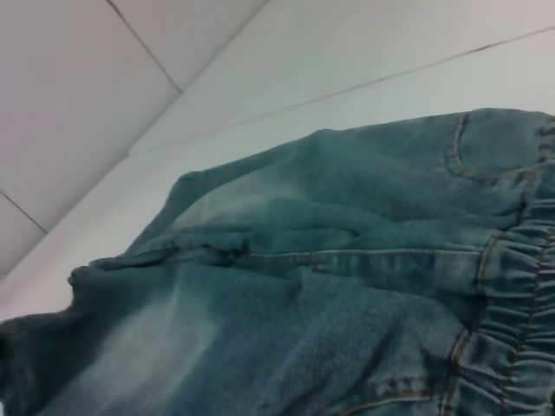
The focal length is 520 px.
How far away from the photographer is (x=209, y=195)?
539 mm

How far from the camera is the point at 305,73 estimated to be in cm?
73.7

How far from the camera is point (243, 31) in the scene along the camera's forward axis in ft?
3.95

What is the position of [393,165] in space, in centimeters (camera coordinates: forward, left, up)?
(38.7, -8.2, 3.3)

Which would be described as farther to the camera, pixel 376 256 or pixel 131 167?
pixel 131 167

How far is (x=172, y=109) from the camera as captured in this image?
105.7 centimetres

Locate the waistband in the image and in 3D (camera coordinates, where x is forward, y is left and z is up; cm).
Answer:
[512,295], at (25.2, -10.9, -4.1)

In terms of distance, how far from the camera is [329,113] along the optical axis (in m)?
0.58

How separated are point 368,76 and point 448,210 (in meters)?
0.31

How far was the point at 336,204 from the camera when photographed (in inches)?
15.79

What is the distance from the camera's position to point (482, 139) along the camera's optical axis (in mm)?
345

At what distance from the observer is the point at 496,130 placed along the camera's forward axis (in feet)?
1.11

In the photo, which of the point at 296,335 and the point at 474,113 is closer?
the point at 296,335

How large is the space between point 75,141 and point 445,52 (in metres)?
0.69

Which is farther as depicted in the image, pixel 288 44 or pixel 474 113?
pixel 288 44

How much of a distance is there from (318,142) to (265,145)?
15.7 centimetres

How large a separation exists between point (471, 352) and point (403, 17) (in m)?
0.53

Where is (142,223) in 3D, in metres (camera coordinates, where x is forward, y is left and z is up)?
(0.668, 0.178, -0.017)
